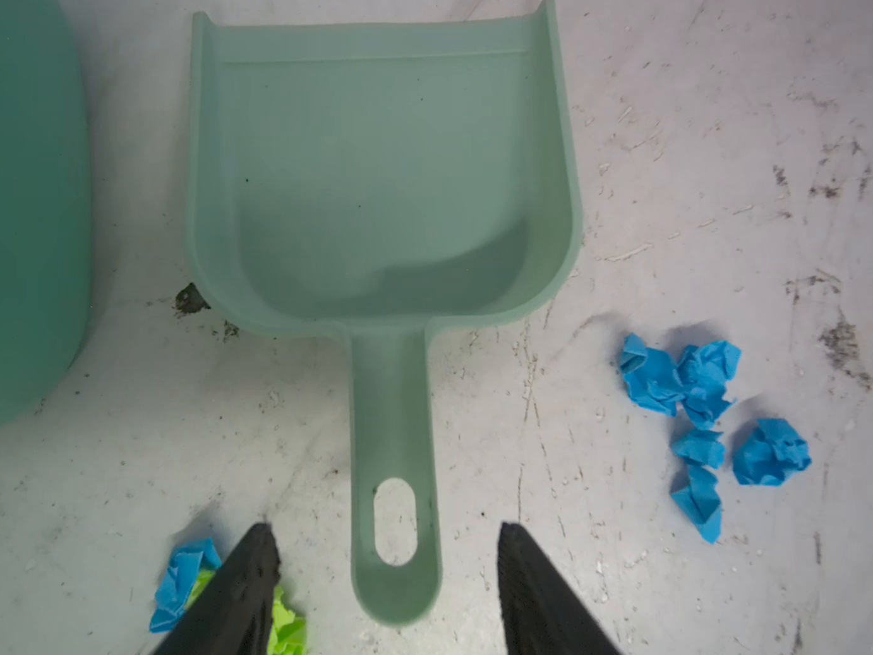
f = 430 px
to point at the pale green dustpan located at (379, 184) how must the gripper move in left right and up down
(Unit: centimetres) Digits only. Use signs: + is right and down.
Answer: -0.3, -5.0
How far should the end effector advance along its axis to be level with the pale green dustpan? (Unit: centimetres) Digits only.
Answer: 11.9
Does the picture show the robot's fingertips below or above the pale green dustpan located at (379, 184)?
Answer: below
